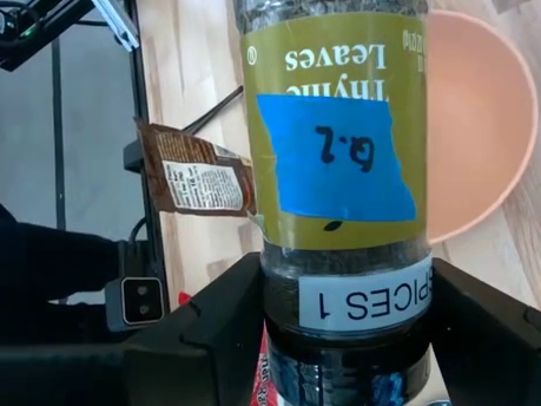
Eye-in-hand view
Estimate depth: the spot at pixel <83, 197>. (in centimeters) 191 centimeters.
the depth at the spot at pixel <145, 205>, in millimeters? 440 millimeters.
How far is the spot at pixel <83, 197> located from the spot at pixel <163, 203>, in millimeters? 1840 millimeters.
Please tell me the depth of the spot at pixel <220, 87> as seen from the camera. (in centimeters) 41 centimeters.
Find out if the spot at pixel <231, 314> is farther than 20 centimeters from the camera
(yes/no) No.
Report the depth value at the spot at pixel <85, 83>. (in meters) 2.07 meters.
